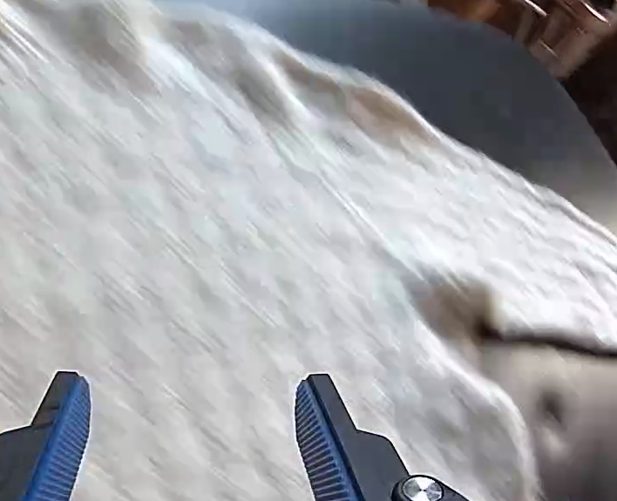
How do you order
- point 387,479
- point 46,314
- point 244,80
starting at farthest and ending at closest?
point 244,80, point 46,314, point 387,479

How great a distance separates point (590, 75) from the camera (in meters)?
2.382

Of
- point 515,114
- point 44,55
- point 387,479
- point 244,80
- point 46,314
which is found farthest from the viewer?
point 515,114

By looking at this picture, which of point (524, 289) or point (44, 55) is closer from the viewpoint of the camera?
point (44, 55)

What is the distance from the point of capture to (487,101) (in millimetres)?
391

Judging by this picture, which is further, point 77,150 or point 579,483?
point 579,483

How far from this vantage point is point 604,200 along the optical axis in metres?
0.443

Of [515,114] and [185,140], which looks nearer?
[185,140]

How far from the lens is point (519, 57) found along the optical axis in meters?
0.508

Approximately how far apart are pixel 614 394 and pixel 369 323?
222 millimetres

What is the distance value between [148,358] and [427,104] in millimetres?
249

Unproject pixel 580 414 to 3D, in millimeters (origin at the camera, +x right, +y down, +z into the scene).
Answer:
(164, 94, 277)

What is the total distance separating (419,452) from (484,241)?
0.134 metres

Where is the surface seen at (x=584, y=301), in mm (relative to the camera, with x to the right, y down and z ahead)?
(188, 34, 327)

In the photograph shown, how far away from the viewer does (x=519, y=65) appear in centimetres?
49.1

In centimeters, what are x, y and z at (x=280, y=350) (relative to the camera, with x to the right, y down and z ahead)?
(-0.9, 3.5, 18.3)

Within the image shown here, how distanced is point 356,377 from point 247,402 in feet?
0.154

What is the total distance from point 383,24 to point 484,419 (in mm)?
274

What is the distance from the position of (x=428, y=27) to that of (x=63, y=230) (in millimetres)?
353

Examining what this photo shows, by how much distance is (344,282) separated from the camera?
0.702 ft

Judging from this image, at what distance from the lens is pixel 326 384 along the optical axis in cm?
11.0

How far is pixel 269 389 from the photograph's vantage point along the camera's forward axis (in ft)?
0.572

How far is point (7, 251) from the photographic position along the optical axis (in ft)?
0.475
